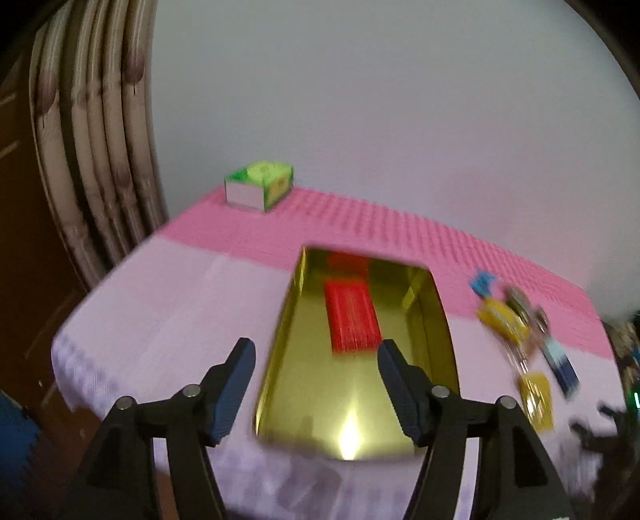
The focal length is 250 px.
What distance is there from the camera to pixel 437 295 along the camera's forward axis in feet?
0.906

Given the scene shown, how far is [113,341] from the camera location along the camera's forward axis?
0.220 m

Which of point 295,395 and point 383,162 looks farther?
point 383,162

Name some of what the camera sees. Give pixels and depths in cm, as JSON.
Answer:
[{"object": "gold box", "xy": [360, 400], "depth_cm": 22.3}]

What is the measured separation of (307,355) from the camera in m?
0.257

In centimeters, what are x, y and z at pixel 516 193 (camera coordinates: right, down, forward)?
(47.4, -19.4, 41.0)

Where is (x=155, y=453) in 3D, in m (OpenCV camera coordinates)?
(-0.149, 0.166, 0.147)

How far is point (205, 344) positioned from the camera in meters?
0.248

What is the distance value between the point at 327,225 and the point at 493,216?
411mm

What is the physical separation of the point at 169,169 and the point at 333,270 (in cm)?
69.0

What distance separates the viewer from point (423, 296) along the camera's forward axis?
31.3cm

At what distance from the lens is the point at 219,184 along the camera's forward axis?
64.4 centimetres

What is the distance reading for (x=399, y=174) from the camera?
1.616 feet

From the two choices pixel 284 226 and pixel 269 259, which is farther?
pixel 284 226

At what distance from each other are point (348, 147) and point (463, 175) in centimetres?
26.7

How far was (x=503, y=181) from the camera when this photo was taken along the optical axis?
40.9 centimetres

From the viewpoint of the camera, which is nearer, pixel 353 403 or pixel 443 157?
pixel 353 403

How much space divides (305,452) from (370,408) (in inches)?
3.11
